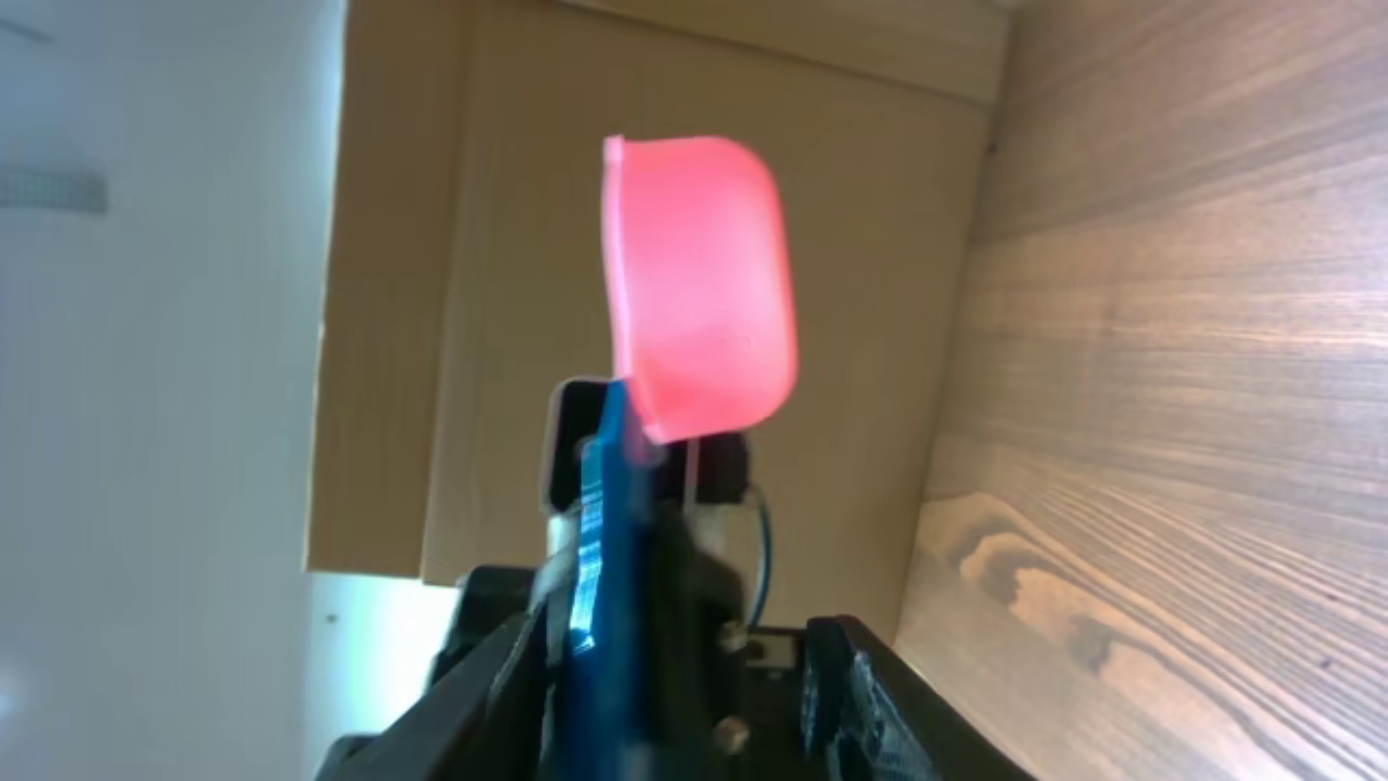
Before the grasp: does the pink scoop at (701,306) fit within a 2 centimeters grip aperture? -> No.
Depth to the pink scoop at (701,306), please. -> 13.8 centimeters.
